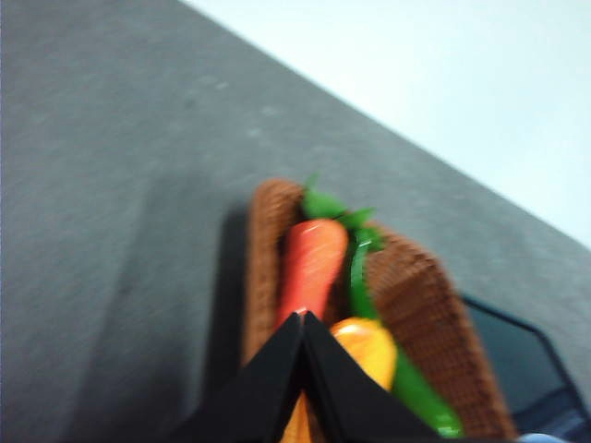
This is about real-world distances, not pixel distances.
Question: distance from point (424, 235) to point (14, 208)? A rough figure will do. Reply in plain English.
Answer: They're about 466 millimeters apart.

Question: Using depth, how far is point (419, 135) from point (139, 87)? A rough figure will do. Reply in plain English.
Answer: It comes to 581 millimeters.

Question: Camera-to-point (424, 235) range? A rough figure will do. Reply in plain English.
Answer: It's roughly 575 millimeters from the lens.

